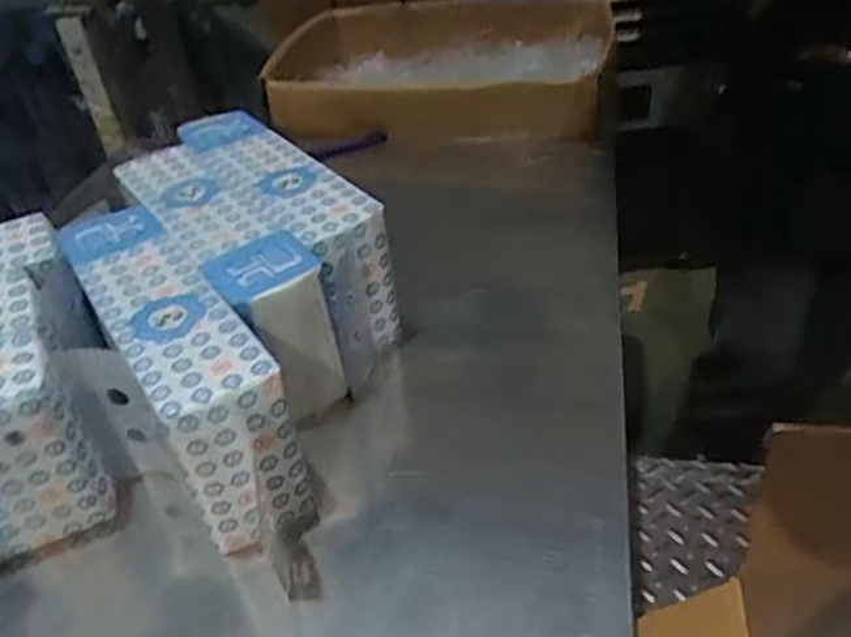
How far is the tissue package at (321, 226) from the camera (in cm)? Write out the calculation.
Endpoints: (182, 125), (371, 370)
Real size ≈ 34.1 cm
Size in the image = √((371 - 182)² + (370 - 125)²) = 309 px
Focal length ≈ 740 px
Distance from the camera = focal length · real size / size in the image = 740 · 34.1 / 309 = 81.7 cm
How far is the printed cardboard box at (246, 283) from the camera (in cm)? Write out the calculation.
Endpoints: (164, 149), (346, 396)
Real size ≈ 31.4 cm
Size in the image = √((346 - 164)² + (396 - 149)²) = 307 px
Distance from the camera = focal length · real size / size in the image = 740 · 31.4 / 307 = 75.7 cm
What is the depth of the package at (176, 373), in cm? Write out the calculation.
Endpoints: (120, 212), (285, 527)
Real size ≈ 32.5 cm
Size in the image = √((285 - 120)² + (527 - 212)²) = 356 px
Distance from the camera = focal length · real size / size in the image = 740 · 32.5 / 356 = 67.6 cm
